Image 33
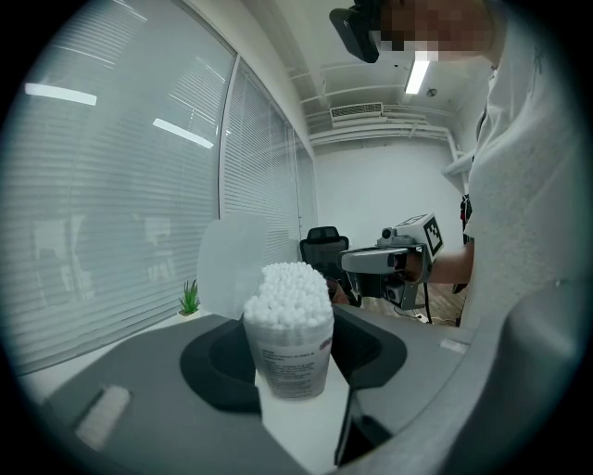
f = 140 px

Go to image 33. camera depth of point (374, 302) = 1.6 m
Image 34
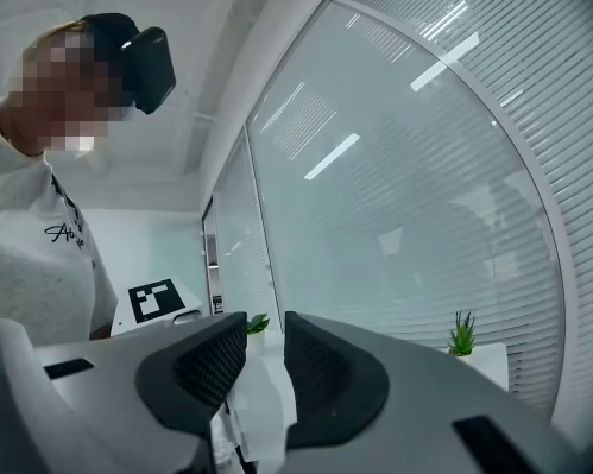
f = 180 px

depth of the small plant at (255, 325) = 0.6 m
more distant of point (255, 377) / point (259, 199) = Point (259, 199)
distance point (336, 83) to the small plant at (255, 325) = 1.0 m
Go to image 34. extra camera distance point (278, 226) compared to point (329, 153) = 0.3 m
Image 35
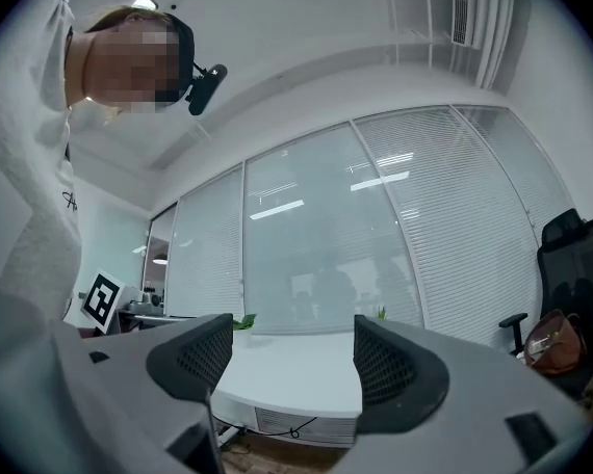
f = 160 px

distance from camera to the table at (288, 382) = 0.3 m
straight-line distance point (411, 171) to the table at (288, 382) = 1.3 m
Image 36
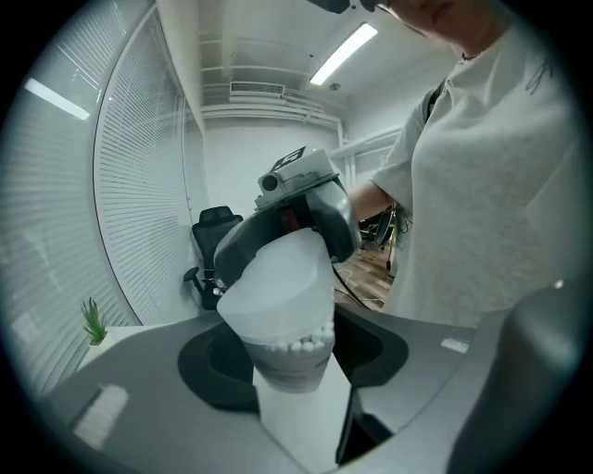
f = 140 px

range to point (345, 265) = 2.0 m
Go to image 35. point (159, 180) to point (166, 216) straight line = 1.1 m
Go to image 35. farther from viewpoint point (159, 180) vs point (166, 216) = Point (159, 180)
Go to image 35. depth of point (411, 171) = 0.9 m
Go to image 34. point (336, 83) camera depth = 0.6 m
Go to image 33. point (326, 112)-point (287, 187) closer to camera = Point (287, 187)
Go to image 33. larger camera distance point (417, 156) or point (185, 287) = Point (417, 156)
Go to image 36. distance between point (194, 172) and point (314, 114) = 2.4 m
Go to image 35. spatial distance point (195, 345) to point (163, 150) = 3.2 m
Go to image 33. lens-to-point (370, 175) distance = 2.4 m
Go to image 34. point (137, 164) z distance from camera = 2.3 m
